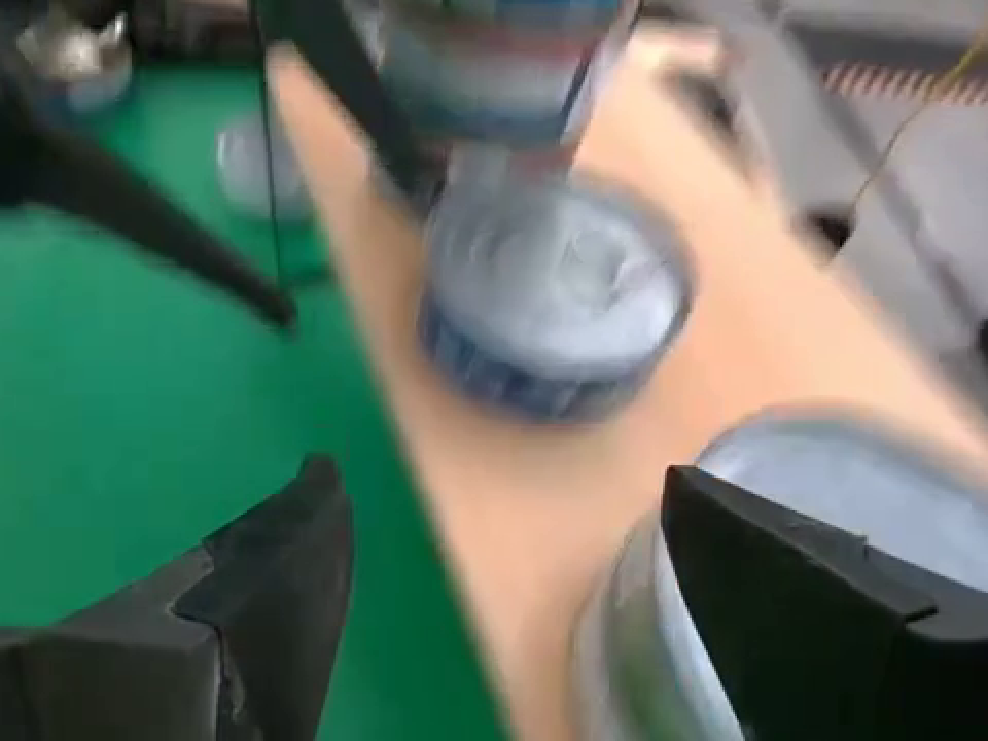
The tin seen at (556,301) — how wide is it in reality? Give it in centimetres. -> ~8.4 cm
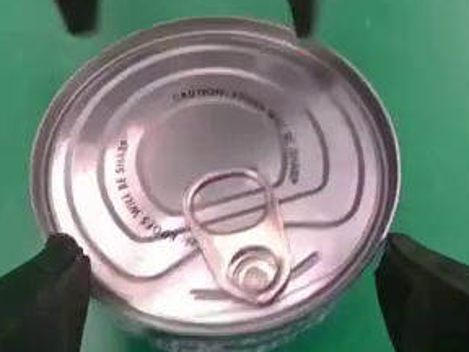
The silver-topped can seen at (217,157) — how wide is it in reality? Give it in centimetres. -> ~8.0 cm
